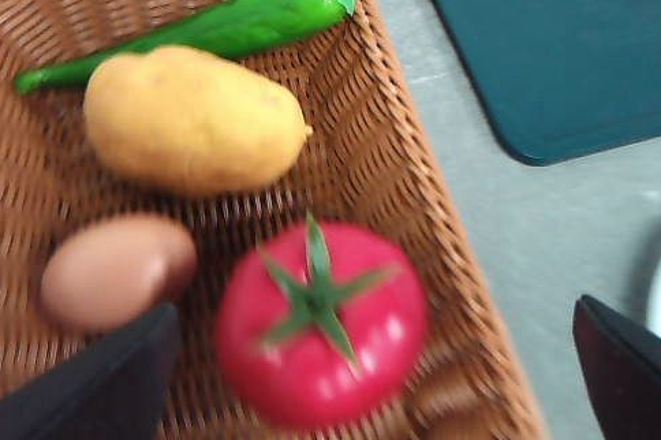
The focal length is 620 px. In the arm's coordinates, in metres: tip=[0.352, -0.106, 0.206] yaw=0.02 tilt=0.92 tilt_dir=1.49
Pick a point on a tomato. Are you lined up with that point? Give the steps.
Tomato: at (321, 320)
Going straight down, the gripper lands at: (343, 420)
Offset right in the image ≈ -0.009 m
Offset up in the image ≈ 0.030 m
Image right, in the arm's axes = (cos(yaw), sin(yaw)) = (cos(0.02), sin(0.02)) = (1.000, 0.020)
Image up, in the arm's axes = (-sin(yaw), cos(yaw)) = (-0.020, 1.000)
Move = offset right × image right + offset up × image up = -0.009 × (1.000, 0.020) + 0.030 × (-0.020, 1.000) = (-0.010, 0.030) m
New position = tip + move = (0.352, -0.106) + (-0.010, 0.030) = (0.342, -0.076) m
Distance to move = √((-0.010)² + 0.030²) = 0.032 m
Lined up (within 0.02 m)? 0.032 ≥ 0.02, so no
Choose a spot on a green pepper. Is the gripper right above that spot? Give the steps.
Green pepper: at (227, 26)
Going straight down, the gripper lands at: (343, 420)
Offset right in the image ≈ -0.061 m
Offset up in the image ≈ 0.180 m
Image right, in the arm's axes = (cos(yaw), sin(yaw)) = (cos(0.02), sin(0.02)) = (1.000, 0.020)
Image up, in the arm's axes = (-sin(yaw), cos(yaw)) = (-0.020, 1.000)
Move = offset right × image right + offset up × image up = -0.061 × (1.000, 0.020) + 0.180 × (-0.020, 1.000) = (-0.065, 0.179) m
New position = tip + move = (0.352, -0.106) + (-0.065, 0.179) = (0.287, 0.073) m
Distance to move = √((-0.065)² + 0.179²) = 0.190 m
Lined up (within 0.02 m)? 0.190 ≥ 0.02, so no
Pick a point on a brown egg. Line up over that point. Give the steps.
Brown egg: at (115, 271)
Going straight down, the gripper lands at: (343, 420)
Offset right in the image ≈ -0.091 m
Offset up in the image ≈ 0.057 m
Image right, in the arm's axes = (cos(yaw), sin(yaw)) = (cos(0.02), sin(0.02)) = (1.000, 0.020)
Image up, in the arm's axes = (-sin(yaw), cos(yaw)) = (-0.020, 1.000)
Move = offset right × image right + offset up × image up = -0.091 × (1.000, 0.020) + 0.057 × (-0.020, 1.000) = (-0.092, 0.055) m
New position = tip + move = (0.352, -0.106) + (-0.092, 0.055) = (0.260, -0.051) m
Distance to move = √((-0.092)² + 0.055²) = 0.107 m
Lined up before the move (within 0.02 m)? 0.107 ≥ 0.02, so no
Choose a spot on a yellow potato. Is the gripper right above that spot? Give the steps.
Yellow potato: at (193, 120)
Going straight down, the gripper lands at: (343, 420)
Offset right in the image ≈ -0.067 m
Offset up in the image ≈ 0.114 m
Image right, in the arm's axes = (cos(yaw), sin(yaw)) = (cos(0.02), sin(0.02)) = (1.000, 0.020)
Image up, in the arm's axes = (-sin(yaw), cos(yaw)) = (-0.020, 1.000)
Move = offset right × image right + offset up × image up = -0.067 × (1.000, 0.020) + 0.114 × (-0.020, 1.000) = (-0.069, 0.113) m
New position = tip + move = (0.352, -0.106) + (-0.069, 0.113) = (0.283, 0.007) m
Distance to move = √((-0.069)² + 0.113²) = 0.132 m
Lined up (within 0.02 m)? 0.132 ≥ 0.02, so no
